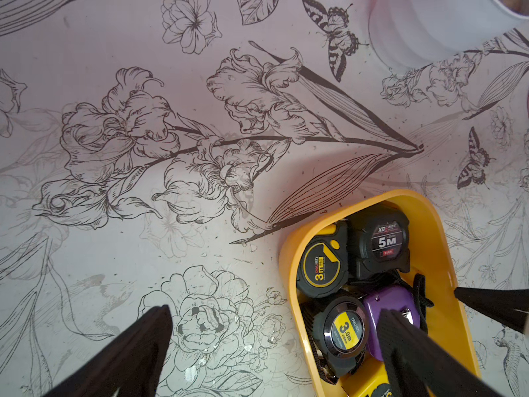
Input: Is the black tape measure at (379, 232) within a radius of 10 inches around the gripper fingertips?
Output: Yes.
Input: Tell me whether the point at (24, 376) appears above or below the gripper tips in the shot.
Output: Below.
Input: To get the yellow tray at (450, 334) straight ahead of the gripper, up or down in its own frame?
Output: Down.
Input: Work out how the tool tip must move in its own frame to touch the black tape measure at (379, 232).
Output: 3.9 inches to the right; 1.6 inches down; 4.5 inches forward.
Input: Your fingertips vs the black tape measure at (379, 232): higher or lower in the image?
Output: Lower.
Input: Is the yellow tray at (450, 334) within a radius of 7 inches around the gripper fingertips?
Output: No.
